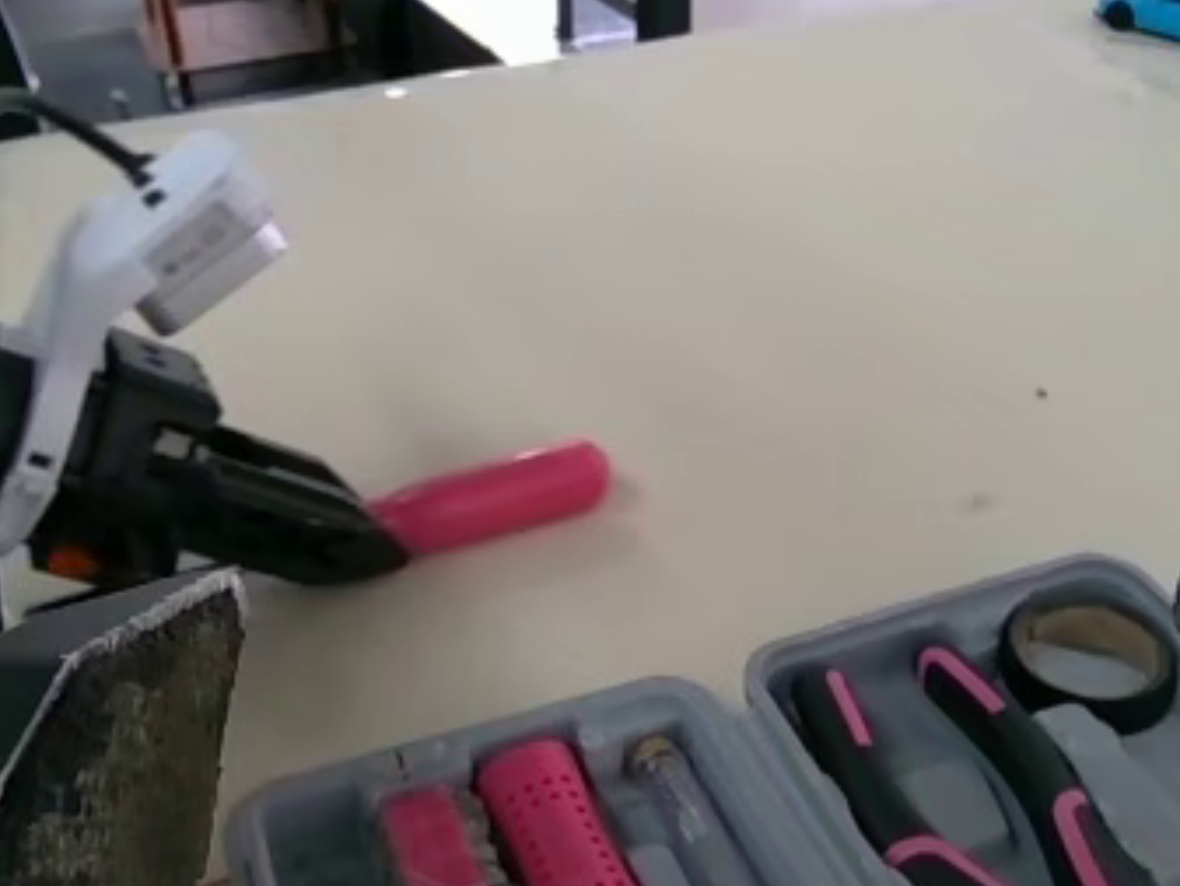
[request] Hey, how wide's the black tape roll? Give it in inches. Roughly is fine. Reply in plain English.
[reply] Approximately 2 inches.
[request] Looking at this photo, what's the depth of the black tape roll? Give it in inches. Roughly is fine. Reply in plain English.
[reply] The black tape roll sits about 14 inches away.
